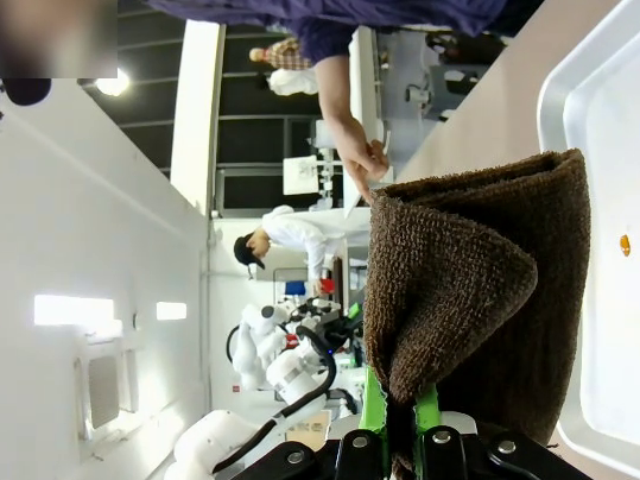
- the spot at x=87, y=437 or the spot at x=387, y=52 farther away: the spot at x=387, y=52
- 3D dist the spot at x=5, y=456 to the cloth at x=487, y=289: 2.22 metres
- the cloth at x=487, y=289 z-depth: 0.10 metres
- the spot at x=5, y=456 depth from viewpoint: 1.43 metres
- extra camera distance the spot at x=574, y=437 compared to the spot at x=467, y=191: 0.20 metres
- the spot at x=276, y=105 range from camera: 5.81 metres
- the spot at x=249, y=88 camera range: 5.79 metres
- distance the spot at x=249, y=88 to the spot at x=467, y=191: 6.15 metres
